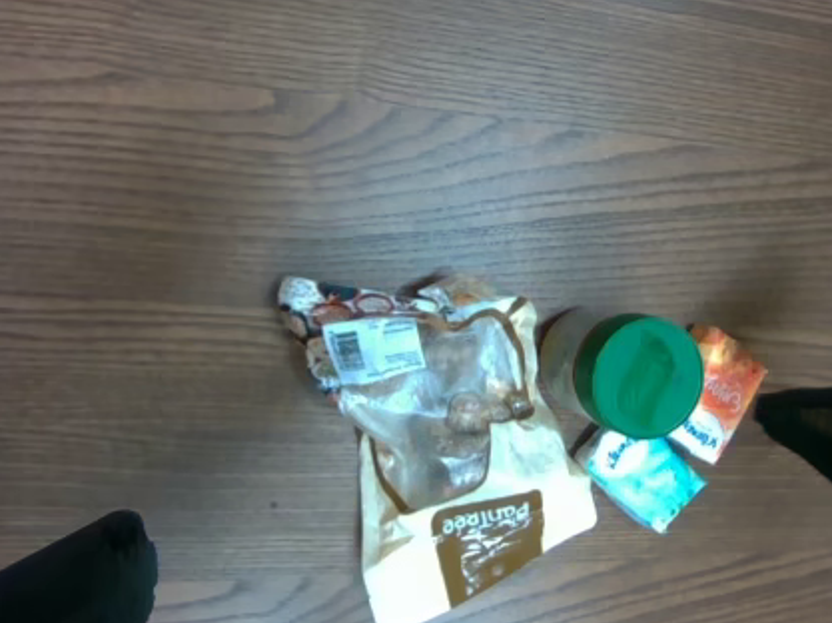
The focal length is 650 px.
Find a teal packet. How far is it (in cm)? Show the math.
Position in the image: (647, 480)
Edges: (613, 499), (668, 444)
Size in the image = sqrt((668 - 613)^2 + (499 - 444)^2) = 78 px
True size ≈ 4.9 cm
Depth = focal length * true size / size in the image = 650 * 4.9 / 78 = 40.8 cm
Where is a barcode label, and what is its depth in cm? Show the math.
Position in the image: (372, 344)
Edges: (331, 356), (419, 341)
Size in the image = sqrt((419 - 331)^2 + (356 - 341)^2) = 89 px
True size ≈ 4.8 cm
Depth = focal length * true size / size in the image = 650 * 4.8 / 89 = 35.1 cm
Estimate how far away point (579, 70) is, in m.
0.405
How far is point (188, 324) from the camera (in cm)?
36.3
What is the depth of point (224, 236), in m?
0.363
